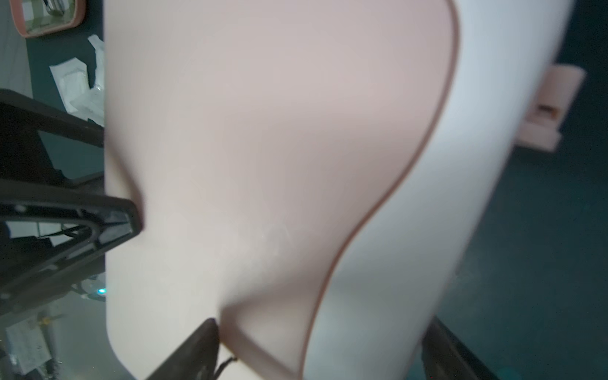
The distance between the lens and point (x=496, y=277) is 0.185 metres.
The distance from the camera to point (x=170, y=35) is 0.089 metres.
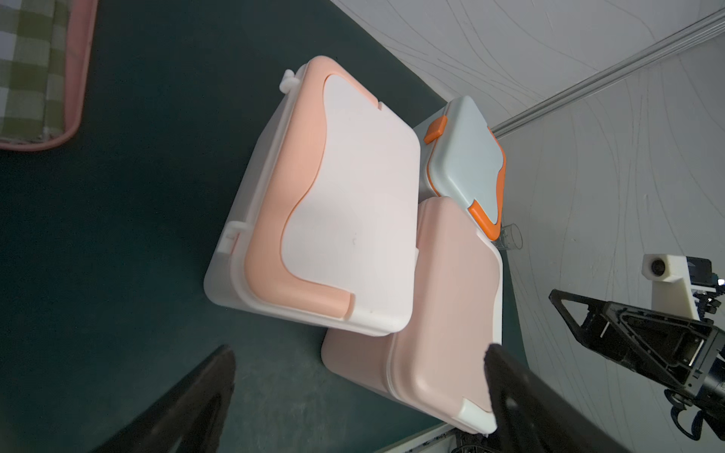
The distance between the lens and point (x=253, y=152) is 0.305 metres.
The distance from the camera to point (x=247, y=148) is 0.315 metres.
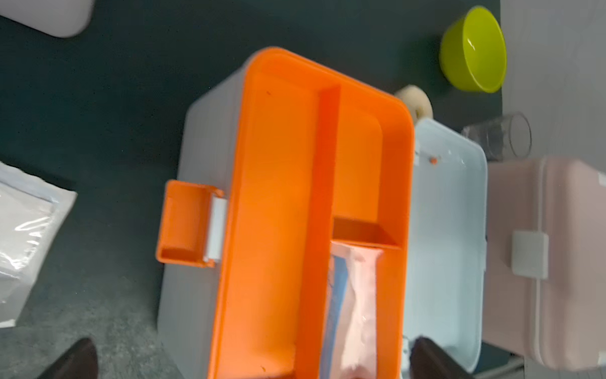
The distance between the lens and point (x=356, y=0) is 0.431 metres.
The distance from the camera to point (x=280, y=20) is 0.362 metres.
